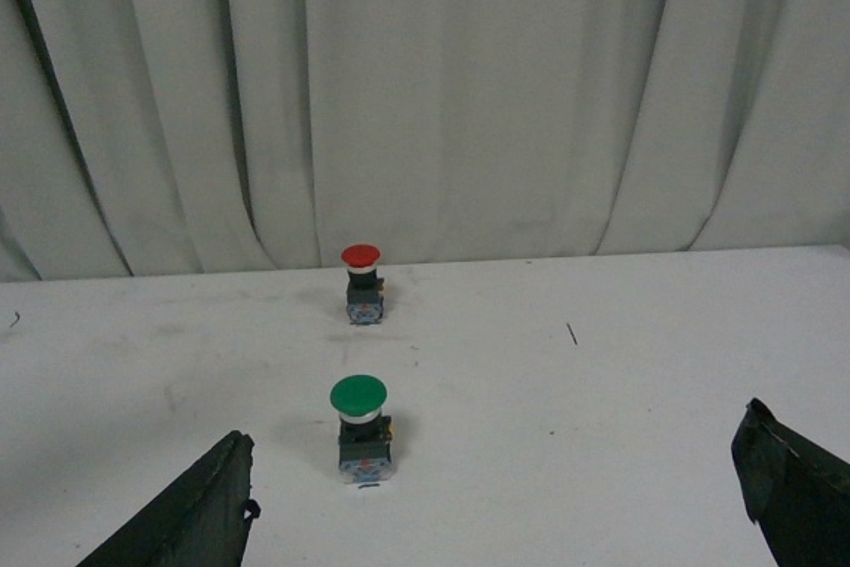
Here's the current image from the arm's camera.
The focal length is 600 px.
Give the lateral move that would center the gripper on the green button @ 356,396. Tell me briefly.
Answer: Approximately 5 cm to the left.
Along the approach direction, how far is the green button @ 356,396 past the fingertips? Tell me briefly.
Answer: About 24 cm.
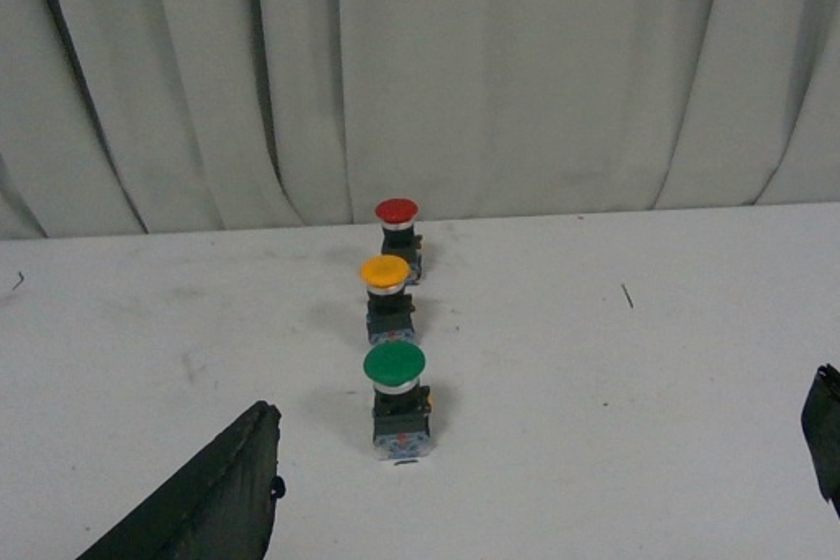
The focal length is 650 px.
Give the lateral move that would center the gripper on the green button @ 393,363. Tell me briefly.
Answer: Approximately 5 cm to the left.
Along the approach direction, how far is the green button @ 393,363 past the fingertips? Tell me briefly.
Answer: About 24 cm.
